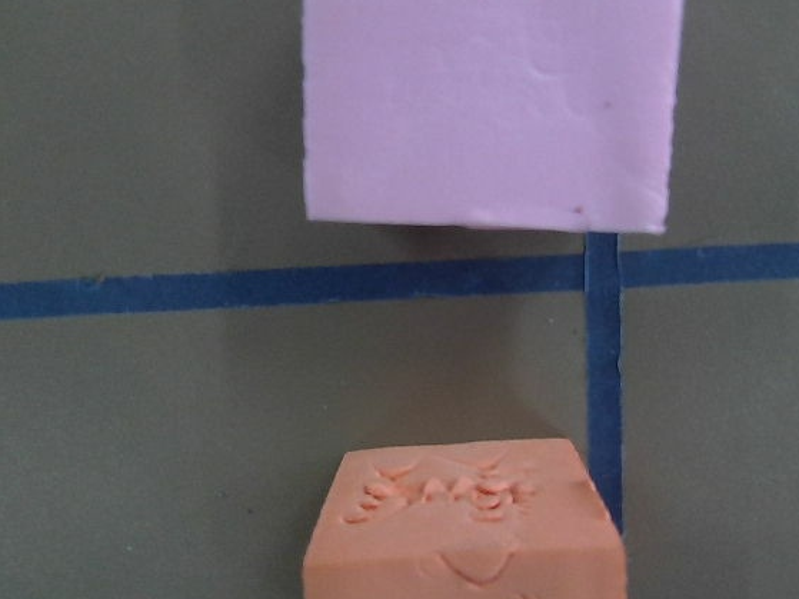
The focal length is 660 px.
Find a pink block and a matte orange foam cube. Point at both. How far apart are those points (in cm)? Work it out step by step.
Pink block: pixel (490, 87), depth ≈ 11.0 cm
Matte orange foam cube: pixel (480, 538), depth ≈ 12.6 cm
Offset across the image ≈ 8.1 cm
Depth offset = 12.6 − 11.0 = 1.6 cm
Total distance = √(offset across the image² + depth offset²) = √(8.1² + 1.6²) = 8.3 cm
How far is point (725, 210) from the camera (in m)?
0.17
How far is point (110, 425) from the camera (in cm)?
17.7
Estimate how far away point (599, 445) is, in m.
0.18
